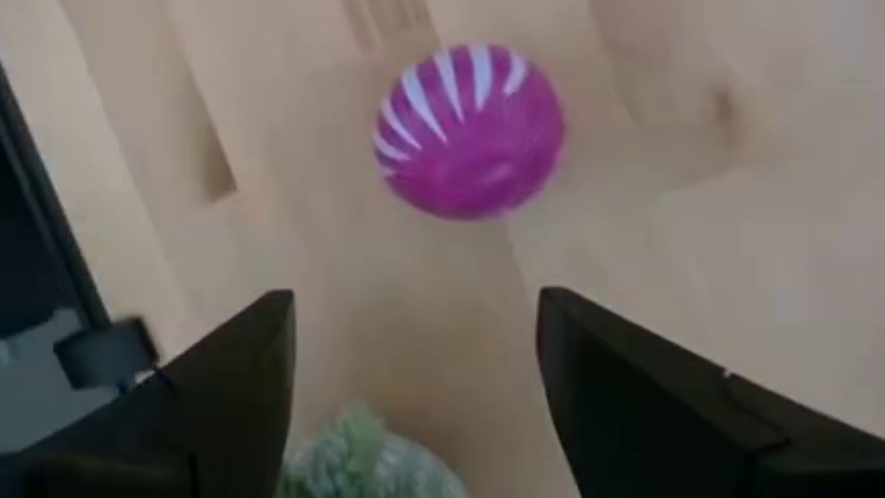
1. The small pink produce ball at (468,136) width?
About 51 mm.
